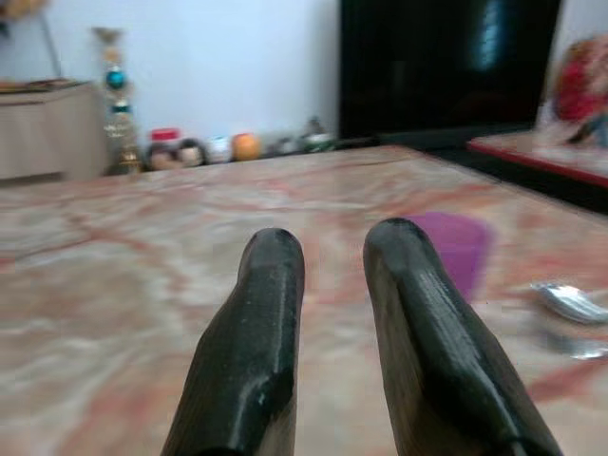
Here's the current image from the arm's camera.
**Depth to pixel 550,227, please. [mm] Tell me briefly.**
Pixel 550,227 has a depth from the camera of 506mm.

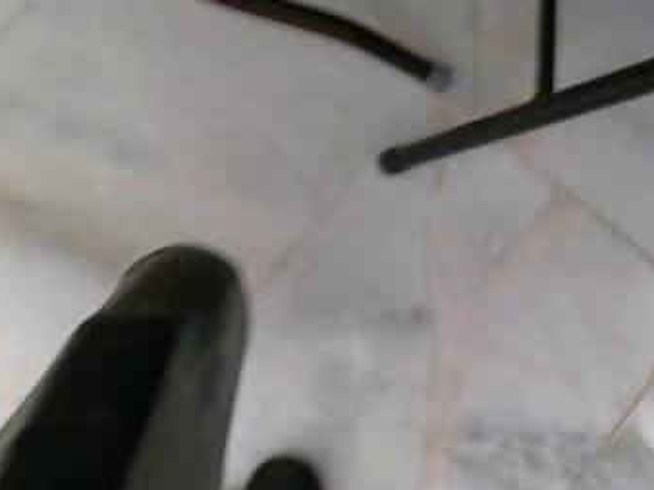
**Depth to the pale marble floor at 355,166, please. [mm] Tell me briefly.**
The pale marble floor at 355,166 has a depth from the camera of 682mm.

